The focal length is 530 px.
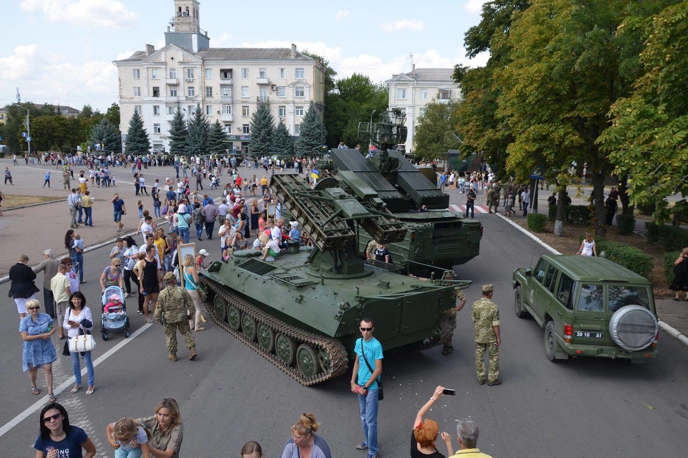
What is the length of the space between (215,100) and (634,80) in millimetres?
65821

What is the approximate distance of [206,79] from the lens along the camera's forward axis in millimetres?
73438

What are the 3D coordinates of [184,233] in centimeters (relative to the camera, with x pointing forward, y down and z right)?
(1847, 17, -555)

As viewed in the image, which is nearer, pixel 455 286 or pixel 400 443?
pixel 400 443

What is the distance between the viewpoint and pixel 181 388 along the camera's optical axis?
8531 mm

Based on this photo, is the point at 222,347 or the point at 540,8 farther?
the point at 540,8

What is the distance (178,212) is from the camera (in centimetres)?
1802

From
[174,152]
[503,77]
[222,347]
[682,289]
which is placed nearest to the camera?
[222,347]

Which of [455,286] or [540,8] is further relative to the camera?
[540,8]

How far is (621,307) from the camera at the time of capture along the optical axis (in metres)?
8.94

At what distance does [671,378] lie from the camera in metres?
9.30

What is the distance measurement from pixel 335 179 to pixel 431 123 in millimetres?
46313

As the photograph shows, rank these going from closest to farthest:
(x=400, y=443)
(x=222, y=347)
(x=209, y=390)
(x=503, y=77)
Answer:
(x=400, y=443) < (x=209, y=390) < (x=222, y=347) < (x=503, y=77)

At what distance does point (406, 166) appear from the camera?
18406 millimetres

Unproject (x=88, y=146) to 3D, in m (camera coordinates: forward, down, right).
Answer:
(67.00, -10.36, -32.19)

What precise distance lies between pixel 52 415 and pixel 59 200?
2893 cm

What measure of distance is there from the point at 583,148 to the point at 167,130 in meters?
62.6

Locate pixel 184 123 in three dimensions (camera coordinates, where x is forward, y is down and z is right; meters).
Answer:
(62.12, -12.29, -18.66)

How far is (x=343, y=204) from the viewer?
9.87 metres

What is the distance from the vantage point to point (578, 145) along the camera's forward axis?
1841 centimetres

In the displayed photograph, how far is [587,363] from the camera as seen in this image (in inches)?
388

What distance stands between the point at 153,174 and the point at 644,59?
4496cm

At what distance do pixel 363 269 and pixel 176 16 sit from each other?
7620 cm
